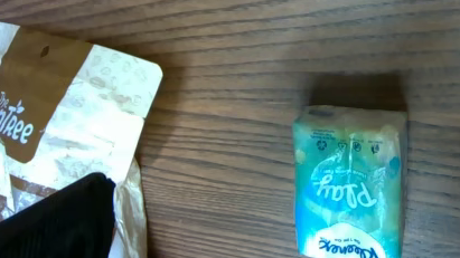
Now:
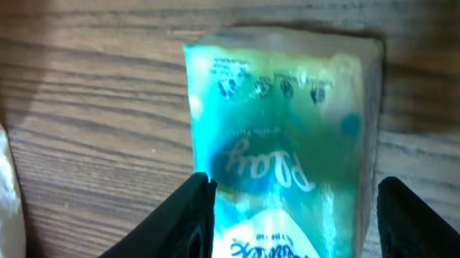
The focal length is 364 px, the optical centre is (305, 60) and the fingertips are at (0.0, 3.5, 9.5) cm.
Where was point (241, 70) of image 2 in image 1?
[329, 136]
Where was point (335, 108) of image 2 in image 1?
[385, 155]
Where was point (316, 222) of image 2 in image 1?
[376, 224]
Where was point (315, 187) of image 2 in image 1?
[375, 202]
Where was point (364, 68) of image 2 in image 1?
[399, 132]
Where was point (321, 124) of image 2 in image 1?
[377, 164]
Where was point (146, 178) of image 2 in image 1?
[243, 199]
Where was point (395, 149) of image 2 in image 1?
[411, 172]
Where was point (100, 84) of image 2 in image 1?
[214, 136]
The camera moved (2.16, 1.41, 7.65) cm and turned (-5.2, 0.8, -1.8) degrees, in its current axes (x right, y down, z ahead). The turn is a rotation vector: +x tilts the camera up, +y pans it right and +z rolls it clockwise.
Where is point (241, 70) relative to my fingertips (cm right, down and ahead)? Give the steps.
Match in image 1: (329, 136)
Lens distortion: small
Without the rotation = (329, 136) rotated by (5.2, -0.8, 1.8) degrees = (322, 103)
Disparity in x = 322 - 241 = 81 px
Pixels from centre = 322 - 305 = 17 px
Depth = (focal length × move right - pixels from centre × move ahead) / disparity = (364 × 2.16 - 17 × 7.65) / 81 = (786.24 - 130.05) / 81 = 656.19 / 81 = 8.1 cm
Right of the camera = (x - centre x) × depth / focal length = (241 - 305) × 8.1 / 364 = -1.4 cm
Down from the camera = (y - centre y) × depth / focal length = (70 - 60) × 8.1 / 364 = 0.2 cm
From the fingertips = (right, down, depth) - fingertips = (-1.4, 0.2, 8.1) - (0.0, 3.5, 9.5) = (-1.4, -3.3, -1.4) cm
Between the fingers? no
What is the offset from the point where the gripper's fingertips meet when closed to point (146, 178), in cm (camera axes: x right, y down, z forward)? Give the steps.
Match in image 1: (243, 199)
Lens distortion: small
Without the rotation = (243, 199) rotated by (5.2, -0.8, 1.8) degrees = (236, 161)
Disparity in x = 236 - 146 = 90 px
Pixels from centre = 236 - 305 = -69 px
Depth = (focal length × move right - pixels from centre × move ahead) / disparity = (364 × 2.16 - (-69) × 7.65) / 90 = (786.24 - (-527.85)) / 90 = 1314.09 / 90 = 14.6 cm
Right of the camera = (x - centre x) × depth / focal length = (146 - 305) × 14.6 / 364 = -6.4 cm
Down from the camera = (y - centre y) × depth / focal length = (178 - 60) × 14.6 / 364 = 4.7 cm
From the fingertips = (right, down, depth) - fingertips = (-6.4, 4.7, 14.6) - (0.0, 3.5, 9.5) = (-6.4, 1.2, 5.1) cm
Between the fingers? no
